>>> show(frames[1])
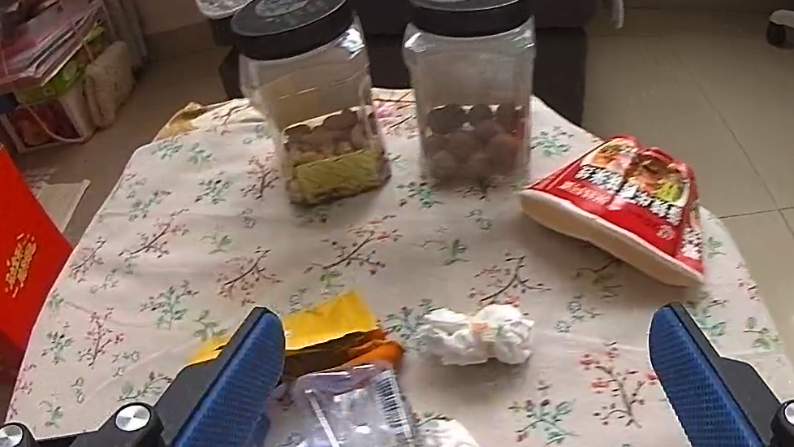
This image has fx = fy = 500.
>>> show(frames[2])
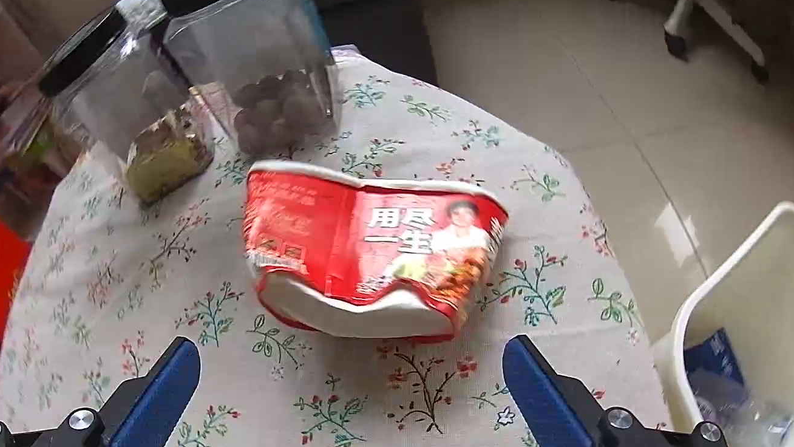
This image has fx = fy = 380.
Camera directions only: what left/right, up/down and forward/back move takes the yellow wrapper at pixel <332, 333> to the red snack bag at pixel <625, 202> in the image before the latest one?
19.1 centimeters to the right, 7.9 centimeters up, 4.4 centimeters forward.
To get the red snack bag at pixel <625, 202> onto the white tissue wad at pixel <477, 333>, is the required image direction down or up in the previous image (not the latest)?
Down.
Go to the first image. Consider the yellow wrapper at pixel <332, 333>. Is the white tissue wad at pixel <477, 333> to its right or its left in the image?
Right.
